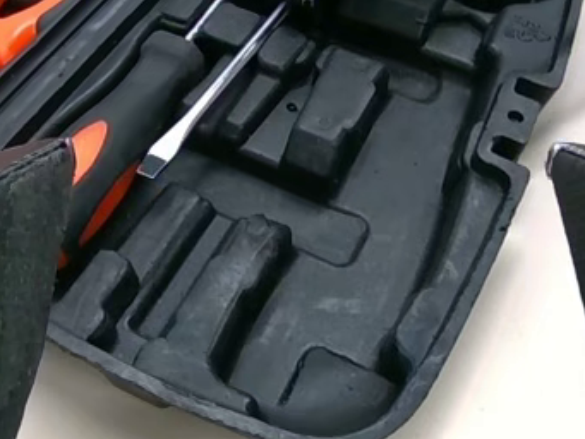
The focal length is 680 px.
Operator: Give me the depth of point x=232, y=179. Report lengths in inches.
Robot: ~8.6 in.
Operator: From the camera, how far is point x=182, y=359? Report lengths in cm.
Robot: ~17.3 cm.
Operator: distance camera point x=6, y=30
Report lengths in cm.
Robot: ~21.3 cm.
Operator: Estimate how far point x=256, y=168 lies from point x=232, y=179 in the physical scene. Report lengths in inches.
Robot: ~0.3 in.
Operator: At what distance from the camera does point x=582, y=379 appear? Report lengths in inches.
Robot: ~7.7 in.
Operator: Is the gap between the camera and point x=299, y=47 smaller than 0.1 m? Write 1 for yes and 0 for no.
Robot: 0
